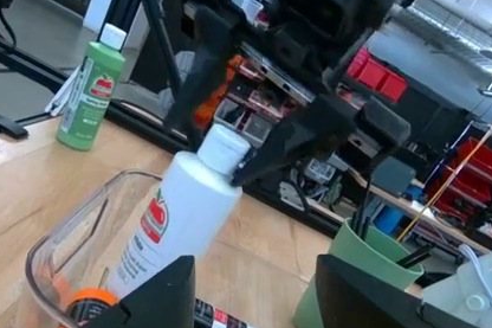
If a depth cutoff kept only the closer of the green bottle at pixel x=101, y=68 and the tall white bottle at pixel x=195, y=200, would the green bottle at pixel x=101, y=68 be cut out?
Yes.
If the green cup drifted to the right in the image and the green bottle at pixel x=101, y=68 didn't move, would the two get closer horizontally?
No.
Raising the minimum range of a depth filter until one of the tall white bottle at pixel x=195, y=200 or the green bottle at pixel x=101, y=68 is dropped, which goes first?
The tall white bottle.
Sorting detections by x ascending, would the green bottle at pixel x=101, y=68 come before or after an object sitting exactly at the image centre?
Before.
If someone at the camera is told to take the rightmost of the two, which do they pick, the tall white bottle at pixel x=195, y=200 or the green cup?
The green cup.
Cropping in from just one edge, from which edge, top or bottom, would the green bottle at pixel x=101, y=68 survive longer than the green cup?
Bottom.
